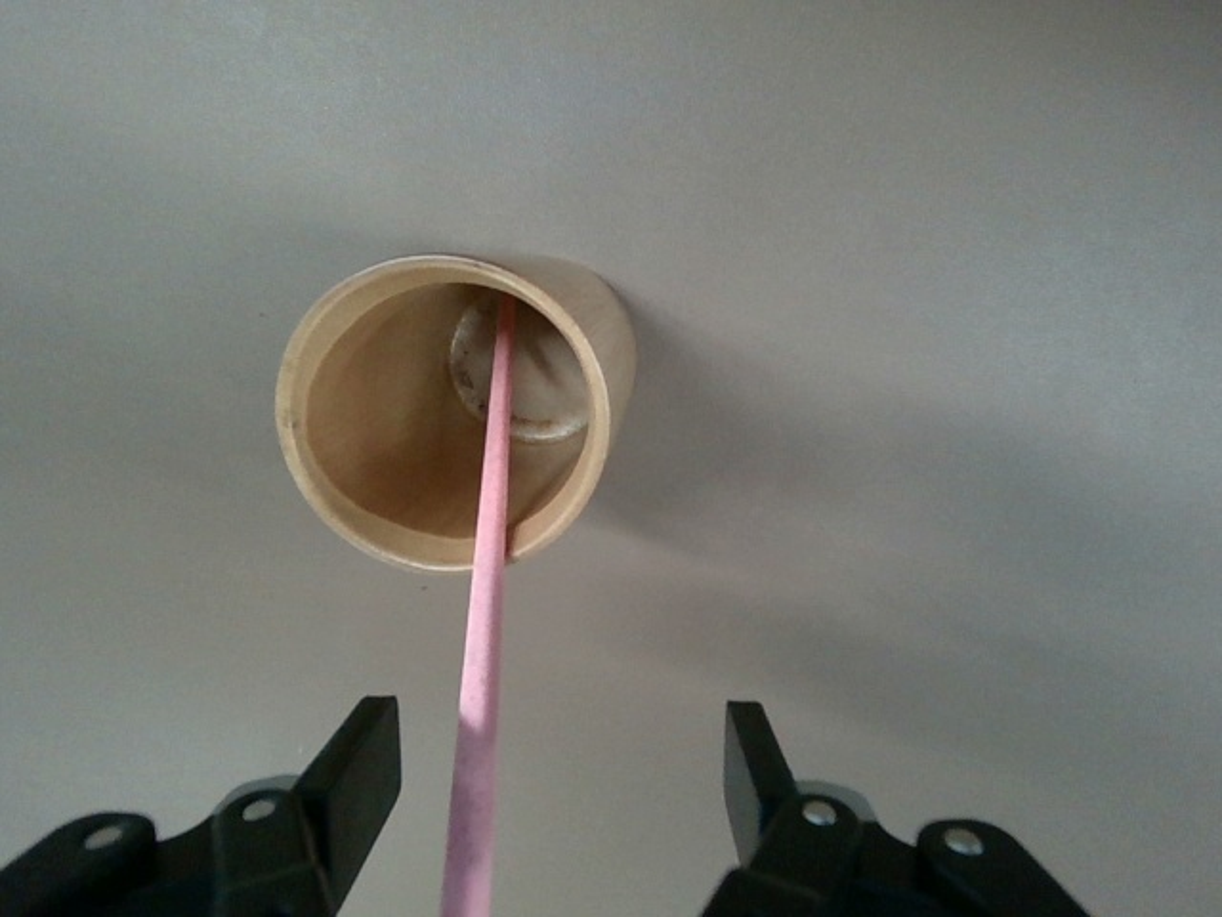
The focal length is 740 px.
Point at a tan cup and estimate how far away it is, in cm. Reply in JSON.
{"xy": [384, 371], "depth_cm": 22.6}
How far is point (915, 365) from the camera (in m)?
0.294
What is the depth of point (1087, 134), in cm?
26.6
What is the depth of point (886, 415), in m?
0.300
